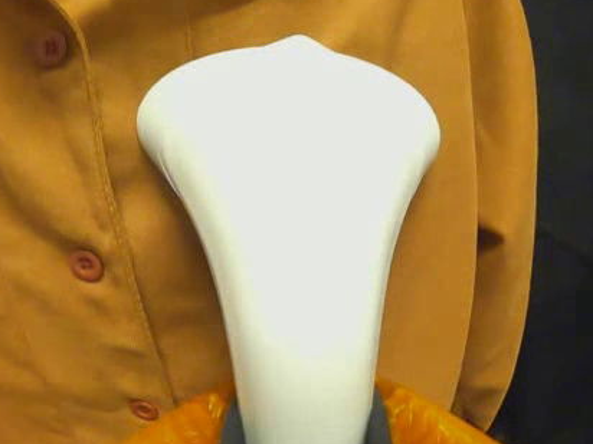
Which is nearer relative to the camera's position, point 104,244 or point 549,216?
point 104,244

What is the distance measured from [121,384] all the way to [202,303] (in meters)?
0.07

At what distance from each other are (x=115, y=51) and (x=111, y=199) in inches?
2.56

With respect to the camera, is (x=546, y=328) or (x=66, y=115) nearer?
(x=66, y=115)

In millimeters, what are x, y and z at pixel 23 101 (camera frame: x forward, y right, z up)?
(158, -109, 52)

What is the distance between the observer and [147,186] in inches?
6.79

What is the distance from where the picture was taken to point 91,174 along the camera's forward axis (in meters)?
0.17

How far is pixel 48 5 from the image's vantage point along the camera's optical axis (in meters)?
0.14

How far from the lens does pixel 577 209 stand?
1.925 feet

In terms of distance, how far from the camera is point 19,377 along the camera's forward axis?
192mm

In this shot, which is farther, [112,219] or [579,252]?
[579,252]

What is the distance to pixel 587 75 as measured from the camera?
21.17 inches

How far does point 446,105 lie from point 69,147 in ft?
0.52

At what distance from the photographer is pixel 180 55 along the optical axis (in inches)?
6.51

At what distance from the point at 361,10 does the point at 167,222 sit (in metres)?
0.12

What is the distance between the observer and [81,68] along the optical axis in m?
0.16

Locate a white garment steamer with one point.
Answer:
(300,250)

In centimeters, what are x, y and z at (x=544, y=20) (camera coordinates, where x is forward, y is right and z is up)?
(58.7, 38.2, 34.7)
